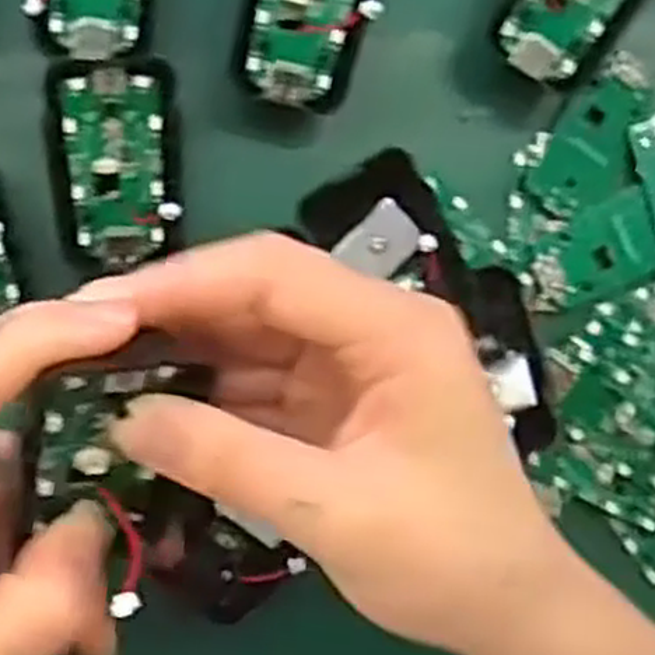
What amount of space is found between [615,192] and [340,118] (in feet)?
0.35

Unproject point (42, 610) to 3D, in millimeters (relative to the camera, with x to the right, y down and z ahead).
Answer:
(-65, 65, 230)

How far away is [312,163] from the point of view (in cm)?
40.0

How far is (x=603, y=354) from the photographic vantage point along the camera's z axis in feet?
1.29

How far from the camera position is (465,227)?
0.39 m

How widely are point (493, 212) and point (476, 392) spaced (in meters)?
0.17

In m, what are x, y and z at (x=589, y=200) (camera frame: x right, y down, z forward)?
(0.098, -0.047, 0.404)

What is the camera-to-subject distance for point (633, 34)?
456 millimetres

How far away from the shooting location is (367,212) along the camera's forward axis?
36.8cm

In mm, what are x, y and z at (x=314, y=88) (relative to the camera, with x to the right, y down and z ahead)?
(-5, -83, 370)

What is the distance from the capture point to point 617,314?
404 mm

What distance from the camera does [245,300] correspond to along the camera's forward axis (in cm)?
23.4

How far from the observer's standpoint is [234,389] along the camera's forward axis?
274mm

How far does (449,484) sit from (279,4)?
0.20 m

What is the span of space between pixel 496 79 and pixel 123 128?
147mm

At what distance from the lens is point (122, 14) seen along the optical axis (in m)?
0.36

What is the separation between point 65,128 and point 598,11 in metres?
0.19

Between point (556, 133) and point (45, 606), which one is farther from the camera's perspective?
point (556, 133)

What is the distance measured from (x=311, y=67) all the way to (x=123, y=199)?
0.264 ft
